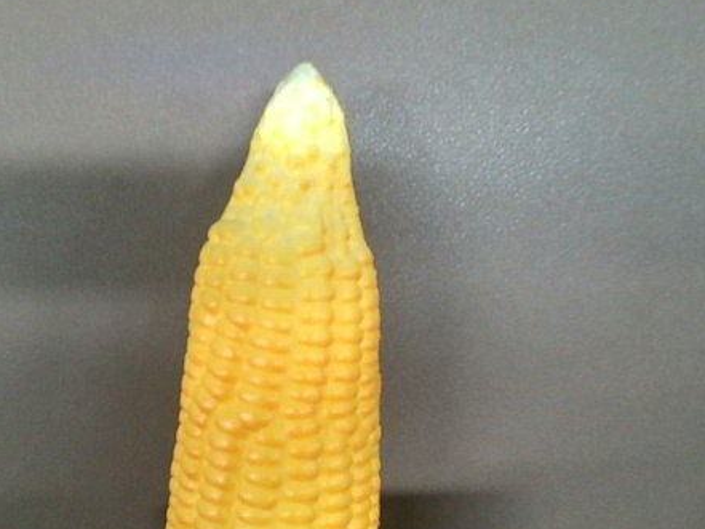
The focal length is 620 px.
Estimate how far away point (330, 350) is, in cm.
12.1
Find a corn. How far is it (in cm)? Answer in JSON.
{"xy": [274, 435], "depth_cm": 12.1}
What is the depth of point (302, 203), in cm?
12.0
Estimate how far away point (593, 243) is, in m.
0.148
